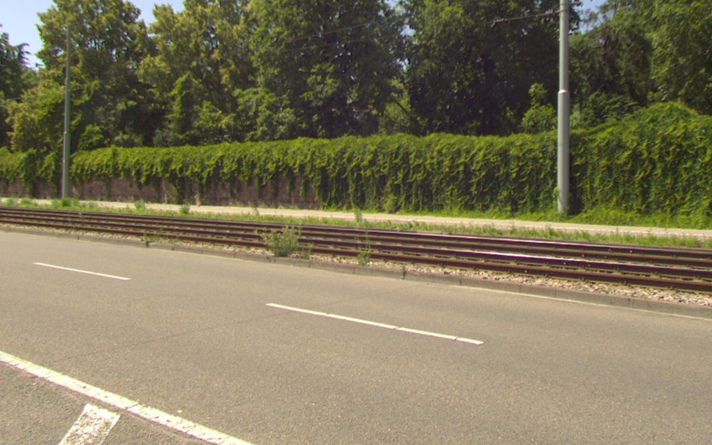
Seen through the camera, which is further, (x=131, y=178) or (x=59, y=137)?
(x=59, y=137)

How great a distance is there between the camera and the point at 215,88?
47.1 m

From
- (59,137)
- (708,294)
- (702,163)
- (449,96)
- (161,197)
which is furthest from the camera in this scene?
(59,137)

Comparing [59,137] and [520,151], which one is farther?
[59,137]

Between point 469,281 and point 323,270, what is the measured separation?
2761mm

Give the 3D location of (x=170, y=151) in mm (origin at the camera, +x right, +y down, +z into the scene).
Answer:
(-9684, -3600, 35109)

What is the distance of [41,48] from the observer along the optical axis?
45777mm

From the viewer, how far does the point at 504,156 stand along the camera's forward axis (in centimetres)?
2273

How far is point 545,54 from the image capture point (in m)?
31.9

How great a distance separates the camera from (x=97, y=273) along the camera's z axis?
11.1m

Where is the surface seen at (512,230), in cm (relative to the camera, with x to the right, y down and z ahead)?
(427, 20, 1875)

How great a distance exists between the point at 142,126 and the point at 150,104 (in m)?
1.66

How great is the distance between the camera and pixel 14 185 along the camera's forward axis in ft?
154

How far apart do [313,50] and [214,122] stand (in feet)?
32.3

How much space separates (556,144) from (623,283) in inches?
485

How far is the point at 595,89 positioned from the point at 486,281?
3496 centimetres

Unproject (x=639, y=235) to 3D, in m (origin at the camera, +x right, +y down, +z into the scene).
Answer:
(6.48, 0.27, 15.79)

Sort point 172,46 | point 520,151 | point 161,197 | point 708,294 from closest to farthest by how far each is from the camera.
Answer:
1. point 708,294
2. point 520,151
3. point 161,197
4. point 172,46

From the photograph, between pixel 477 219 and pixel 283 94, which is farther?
pixel 283 94

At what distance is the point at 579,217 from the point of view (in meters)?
20.6

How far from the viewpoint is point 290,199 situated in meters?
29.6

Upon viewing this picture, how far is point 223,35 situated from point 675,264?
1407 inches

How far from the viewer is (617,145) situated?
2040cm
